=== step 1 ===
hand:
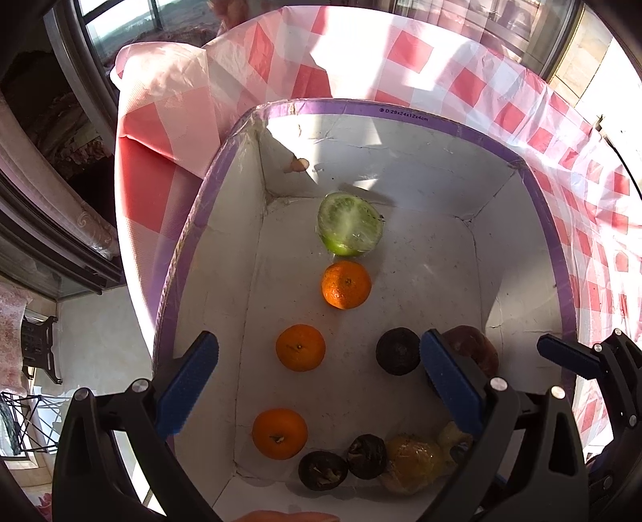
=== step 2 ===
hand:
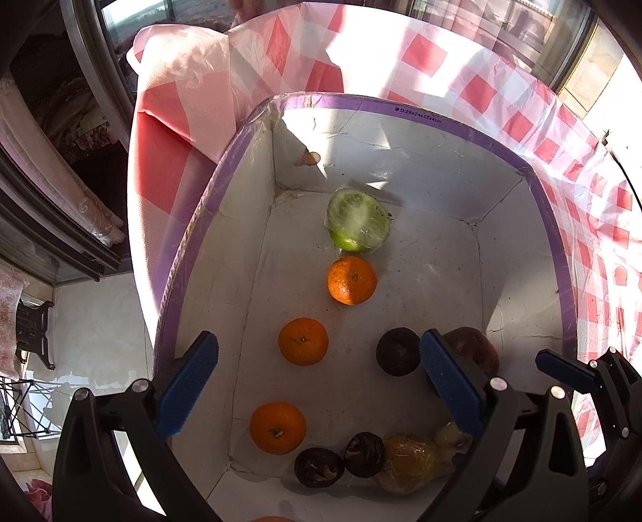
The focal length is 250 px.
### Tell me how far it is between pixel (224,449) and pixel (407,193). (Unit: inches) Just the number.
11.9

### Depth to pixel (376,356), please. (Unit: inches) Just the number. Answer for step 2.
7.7

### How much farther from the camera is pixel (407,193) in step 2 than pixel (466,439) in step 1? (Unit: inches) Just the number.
3.7

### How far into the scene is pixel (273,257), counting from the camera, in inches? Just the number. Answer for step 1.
9.2

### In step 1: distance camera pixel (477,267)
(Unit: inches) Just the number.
9.3

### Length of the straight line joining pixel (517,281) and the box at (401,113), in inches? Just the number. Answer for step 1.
7.0

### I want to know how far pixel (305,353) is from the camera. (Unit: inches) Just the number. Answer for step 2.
7.0

